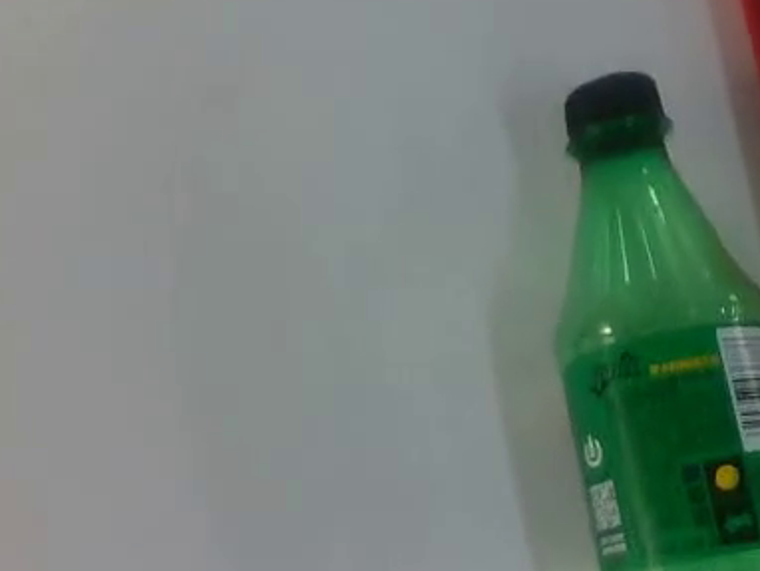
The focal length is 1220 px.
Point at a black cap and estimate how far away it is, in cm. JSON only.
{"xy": [615, 102], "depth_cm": 35.8}
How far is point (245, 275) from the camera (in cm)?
37.9
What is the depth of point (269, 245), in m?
0.38
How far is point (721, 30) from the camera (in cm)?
41.6
